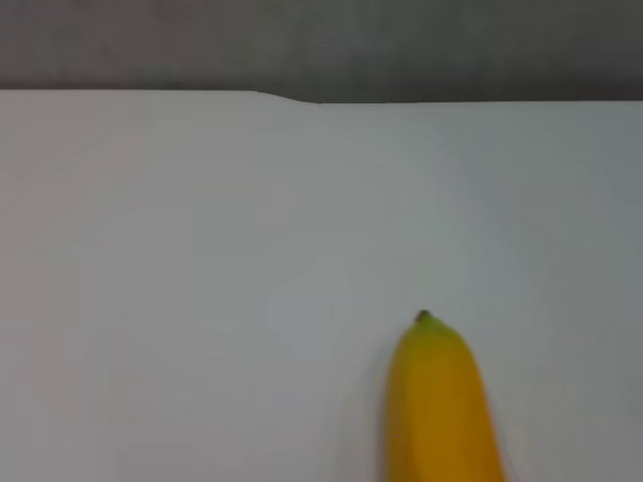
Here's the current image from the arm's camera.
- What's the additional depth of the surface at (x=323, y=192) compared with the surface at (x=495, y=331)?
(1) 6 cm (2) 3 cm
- 1
